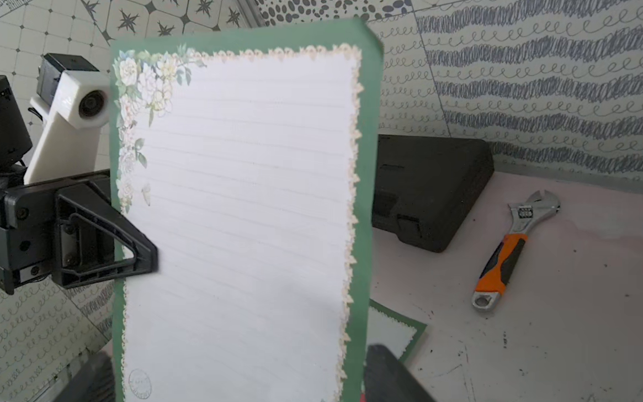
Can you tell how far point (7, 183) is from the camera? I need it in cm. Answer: roughly 24.1 centimetres
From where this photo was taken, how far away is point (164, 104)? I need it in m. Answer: roughly 0.192 metres
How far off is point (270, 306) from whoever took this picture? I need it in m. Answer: roughly 0.190 metres
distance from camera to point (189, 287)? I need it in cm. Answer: roughly 20.8 centimetres
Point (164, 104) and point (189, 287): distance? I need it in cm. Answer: roughly 9.9 centimetres
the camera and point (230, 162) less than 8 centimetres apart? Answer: no
